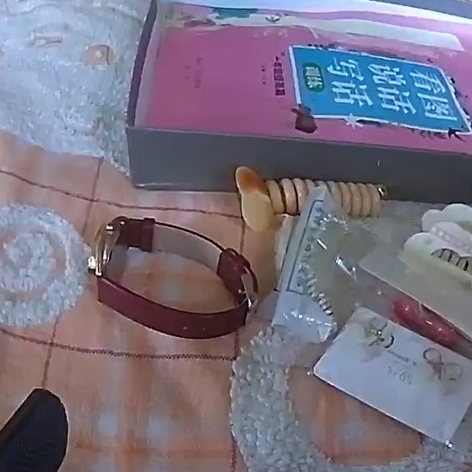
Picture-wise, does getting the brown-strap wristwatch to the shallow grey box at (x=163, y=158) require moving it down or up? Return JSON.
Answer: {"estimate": "up"}
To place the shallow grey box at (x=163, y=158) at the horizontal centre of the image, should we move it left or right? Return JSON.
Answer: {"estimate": "right"}
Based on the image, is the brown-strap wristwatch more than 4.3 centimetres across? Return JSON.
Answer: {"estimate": true}
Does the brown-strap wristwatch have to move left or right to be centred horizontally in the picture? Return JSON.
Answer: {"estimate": "right"}
